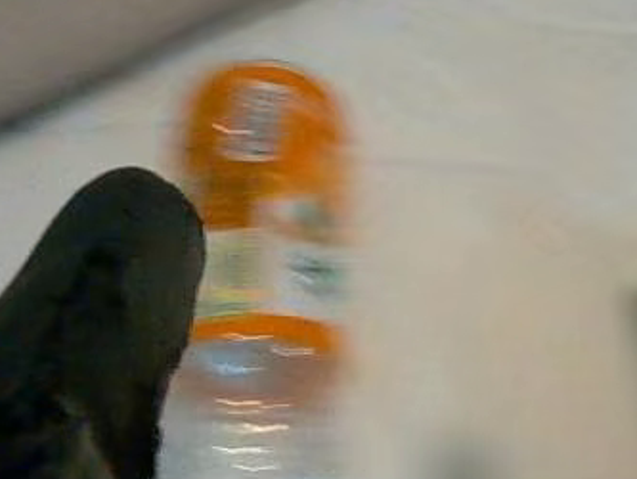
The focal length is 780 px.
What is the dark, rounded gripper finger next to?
The bottle-like item with the orange label
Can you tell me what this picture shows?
A blurry close-up shows a clear plastic item with an orange label, like a bottle, on a pale surface, with a dark gripper finger at the left.
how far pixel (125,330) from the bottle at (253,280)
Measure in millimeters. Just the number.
126
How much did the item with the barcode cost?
I can't tell its price from the photo.
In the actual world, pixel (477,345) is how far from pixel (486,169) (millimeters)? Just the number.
72
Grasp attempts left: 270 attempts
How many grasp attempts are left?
There are 270 attempts left.
